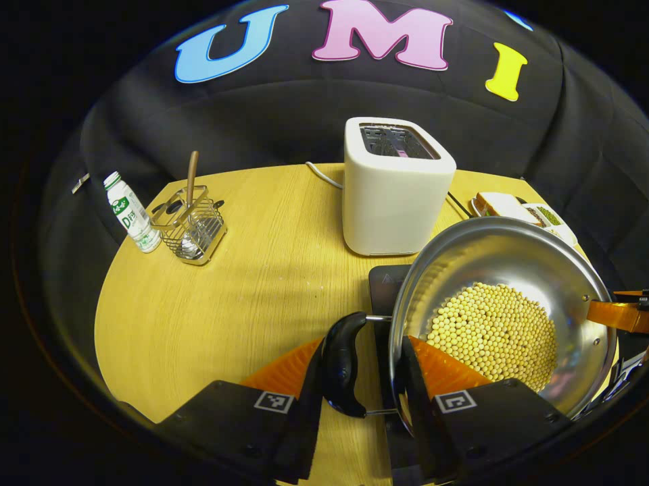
How far back from the lens is the spot at x=537, y=293? Tell me briefly.
Maybe 0.163 m.
Which lies at the greater depth: the steel pot at x=500, y=260 or the wooden table at x=216, y=303? Tell me briefly.
That would be the wooden table.
What's the z-distance of the white toaster at x=396, y=195 from the camera? Tell me briefly.
Roughly 0.214 m from the viewpoint.
Find the depth of the spot at x=378, y=375. Tell me briefly.
The depth is 0.187 m.
How far back from the lens is the spot at x=209, y=204? Tell me briefly.
Approximately 0.327 m.
How far are the wooden table at x=216, y=303 and the spot at x=241, y=335 from each other? Tell me briefly.
Roughly 0.070 m in a straight line.
